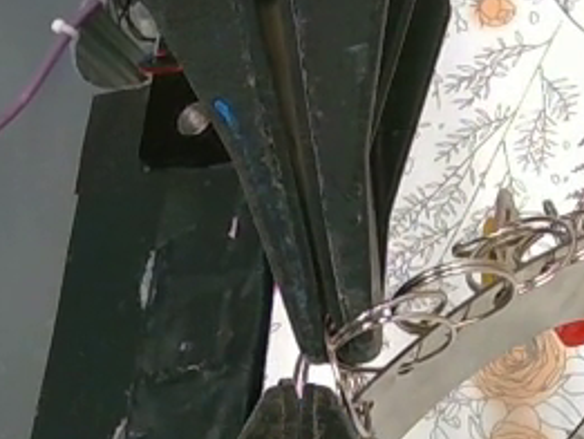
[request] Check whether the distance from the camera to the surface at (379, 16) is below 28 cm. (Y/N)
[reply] Y
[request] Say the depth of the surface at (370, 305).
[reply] 14.9 cm
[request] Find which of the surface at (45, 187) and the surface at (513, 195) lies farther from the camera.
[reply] the surface at (45, 187)
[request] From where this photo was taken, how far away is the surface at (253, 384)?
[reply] 39.9 cm
